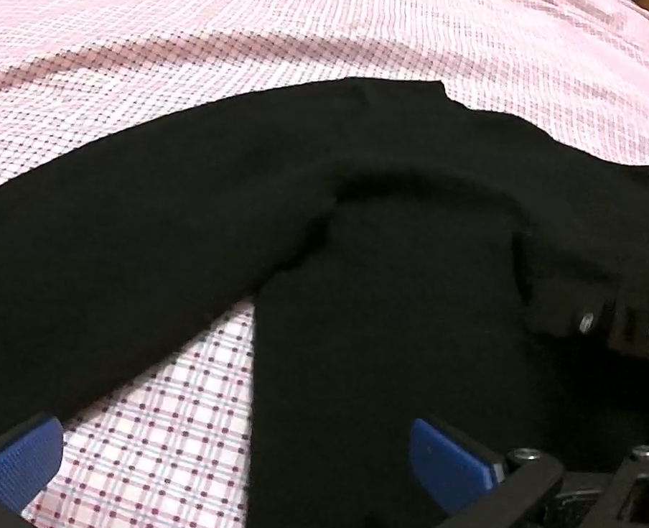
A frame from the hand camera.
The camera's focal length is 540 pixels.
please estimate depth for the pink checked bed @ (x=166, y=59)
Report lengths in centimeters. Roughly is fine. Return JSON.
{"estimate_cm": 37}

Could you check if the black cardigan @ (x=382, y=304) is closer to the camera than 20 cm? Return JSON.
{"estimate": false}

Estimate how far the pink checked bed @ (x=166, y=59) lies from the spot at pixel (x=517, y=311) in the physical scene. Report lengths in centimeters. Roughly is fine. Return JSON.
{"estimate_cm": 30}

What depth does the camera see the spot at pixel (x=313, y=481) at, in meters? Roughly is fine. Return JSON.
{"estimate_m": 0.18}

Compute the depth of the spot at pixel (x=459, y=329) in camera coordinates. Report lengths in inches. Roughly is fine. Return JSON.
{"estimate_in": 9}

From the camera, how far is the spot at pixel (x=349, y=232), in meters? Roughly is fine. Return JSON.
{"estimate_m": 0.27}

